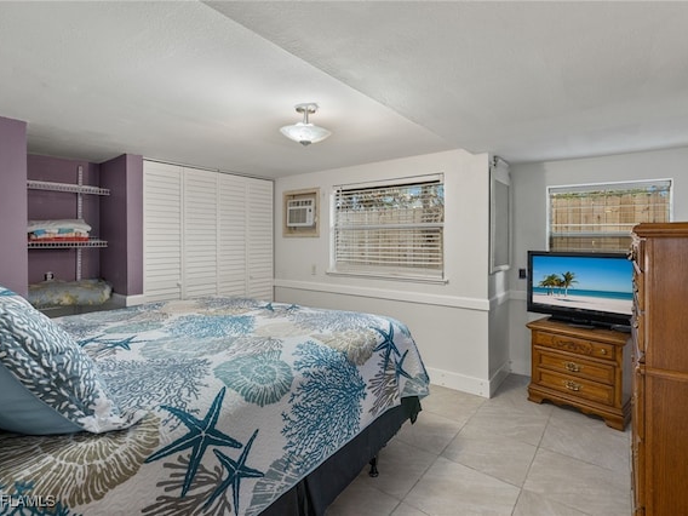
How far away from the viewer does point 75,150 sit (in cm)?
342

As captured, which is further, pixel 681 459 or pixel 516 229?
pixel 516 229

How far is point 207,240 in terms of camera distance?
14.0 ft

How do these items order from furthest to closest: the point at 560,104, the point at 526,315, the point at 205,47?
the point at 526,315, the point at 560,104, the point at 205,47

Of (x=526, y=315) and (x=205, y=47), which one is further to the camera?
(x=526, y=315)

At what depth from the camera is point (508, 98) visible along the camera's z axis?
6.35 feet

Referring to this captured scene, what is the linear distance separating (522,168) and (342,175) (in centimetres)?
196

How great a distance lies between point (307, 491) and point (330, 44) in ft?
6.04

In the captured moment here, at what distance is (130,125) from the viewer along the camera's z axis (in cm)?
271

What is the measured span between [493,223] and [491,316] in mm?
871

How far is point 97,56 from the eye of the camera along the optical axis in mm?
1712

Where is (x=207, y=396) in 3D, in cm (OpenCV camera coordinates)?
(-48, 49, 130)

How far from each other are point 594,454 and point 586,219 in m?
2.08

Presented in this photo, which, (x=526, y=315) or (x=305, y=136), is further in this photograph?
(x=526, y=315)

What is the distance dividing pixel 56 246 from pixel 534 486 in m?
4.27

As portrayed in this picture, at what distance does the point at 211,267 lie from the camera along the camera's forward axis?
4.31 m

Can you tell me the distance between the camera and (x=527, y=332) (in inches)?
145

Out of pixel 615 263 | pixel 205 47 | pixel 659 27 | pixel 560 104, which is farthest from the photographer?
pixel 615 263

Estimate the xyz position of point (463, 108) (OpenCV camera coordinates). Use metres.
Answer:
(0.70, -0.88, 2.10)

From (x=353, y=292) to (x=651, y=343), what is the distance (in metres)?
3.05

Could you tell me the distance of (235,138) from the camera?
307 cm

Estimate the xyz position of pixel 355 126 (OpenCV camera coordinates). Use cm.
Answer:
(9, -98, 271)

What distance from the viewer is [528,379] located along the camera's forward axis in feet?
11.8
